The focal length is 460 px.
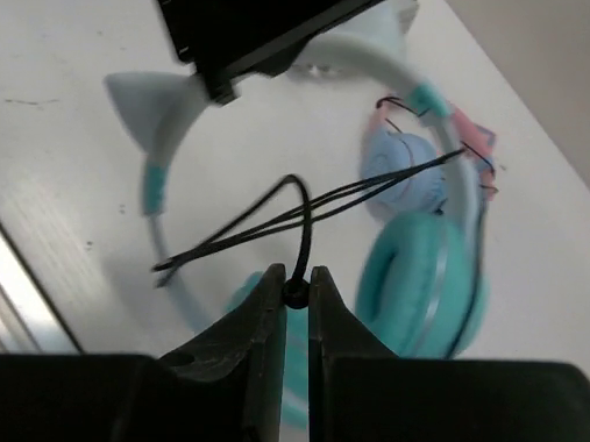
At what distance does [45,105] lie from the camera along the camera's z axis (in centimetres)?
41.1

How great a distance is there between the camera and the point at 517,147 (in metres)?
0.657

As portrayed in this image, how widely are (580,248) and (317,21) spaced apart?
2.082 feet

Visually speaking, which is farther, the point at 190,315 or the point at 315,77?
the point at 315,77

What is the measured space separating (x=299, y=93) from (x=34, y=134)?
0.898 ft

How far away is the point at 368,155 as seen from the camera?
1.646 feet

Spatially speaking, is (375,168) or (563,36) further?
(563,36)

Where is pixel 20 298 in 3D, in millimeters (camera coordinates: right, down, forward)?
(-206, 58, 350)

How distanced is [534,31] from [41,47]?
633mm

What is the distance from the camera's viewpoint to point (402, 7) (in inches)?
20.35

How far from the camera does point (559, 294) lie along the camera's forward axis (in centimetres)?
57.7

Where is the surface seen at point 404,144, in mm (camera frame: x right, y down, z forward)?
(113, -79, 466)

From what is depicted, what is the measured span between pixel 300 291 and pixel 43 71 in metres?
0.411

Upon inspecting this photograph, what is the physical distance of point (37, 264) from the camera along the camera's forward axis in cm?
36.3

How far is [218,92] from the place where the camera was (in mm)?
167

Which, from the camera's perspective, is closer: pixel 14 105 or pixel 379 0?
pixel 379 0

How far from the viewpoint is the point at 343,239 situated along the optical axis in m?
0.480
